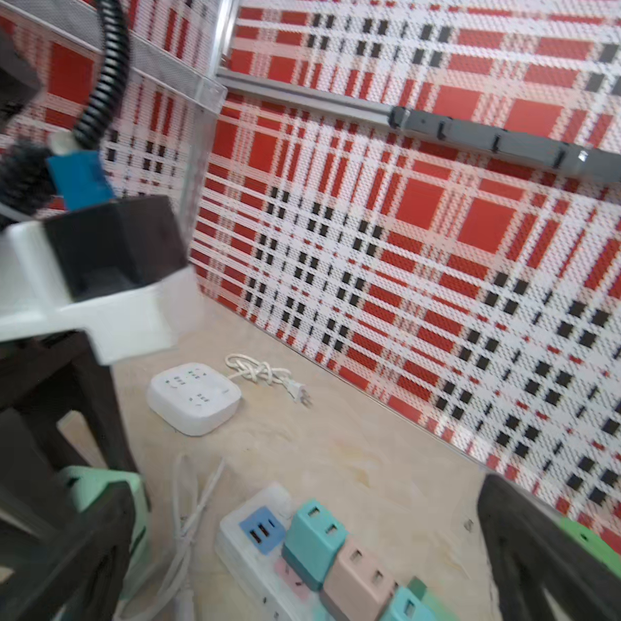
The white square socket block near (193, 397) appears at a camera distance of 17.2 in.
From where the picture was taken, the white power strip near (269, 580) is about 10.6 in away.
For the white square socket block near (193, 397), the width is 4.1 in.
